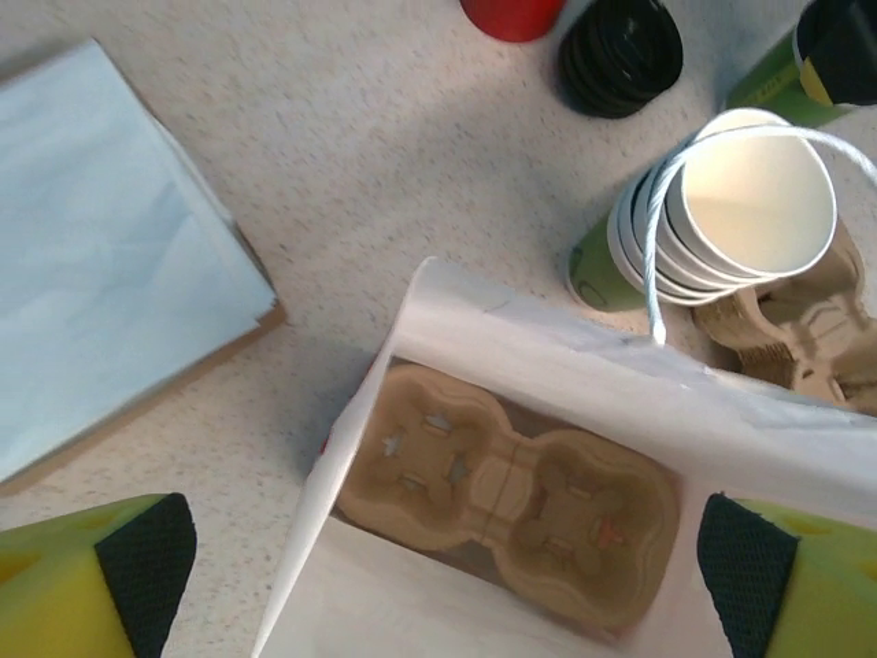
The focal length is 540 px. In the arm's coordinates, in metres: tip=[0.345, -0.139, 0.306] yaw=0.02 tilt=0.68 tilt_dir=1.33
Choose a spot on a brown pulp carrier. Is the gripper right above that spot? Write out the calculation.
Brown pulp carrier: at (507, 487)
Spot straight below the gripper: (365, 450)
Gap right in the image ≈ 0.088 m
Gap up in the image ≈ -0.022 m
Image right, in the arm's axes = (cos(yaw), sin(yaw)) = (cos(0.02), sin(0.02)) = (1.000, 0.020)
Image up, in the arm's axes = (-sin(yaw), cos(yaw)) = (-0.020, 1.000)
Move = gap right × image right + gap up × image up = 0.088 × (1.000, 0.020) + (-0.022) × (-0.020, 1.000) = (0.088, -0.020) m
Target = tip + move = (0.345, -0.139) + (0.088, -0.020) = (0.433, -0.159) m
Length of the move = √(0.088² + (-0.020)²) = 0.090 m
Lined up (within 0.02 m)? 0.090 ≥ 0.02, so no
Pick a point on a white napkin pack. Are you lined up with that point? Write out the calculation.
White napkin pack: at (110, 233)
Spot straight below the gripper: (365, 450)
Gap right in the image ≈ -0.156 m
Gap up in the image ≈ 0.127 m
Image right, in the arm's axes = (cos(yaw), sin(yaw)) = (cos(0.02), sin(0.02)) = (1.000, 0.020)
Image up, in the arm's axes = (-sin(yaw), cos(yaw)) = (-0.020, 1.000)
Move = gap right × image right + gap up × image up = -0.156 × (1.000, 0.020) + 0.127 × (-0.020, 1.000) = (-0.159, 0.124) m
Target = tip + move = (0.345, -0.139) + (-0.159, 0.124) = (0.186, -0.015) m
Length of the move = √((-0.159)² + 0.124²) = 0.202 m
Lined up (within 0.02 m)? 0.202 ≥ 0.02, so no
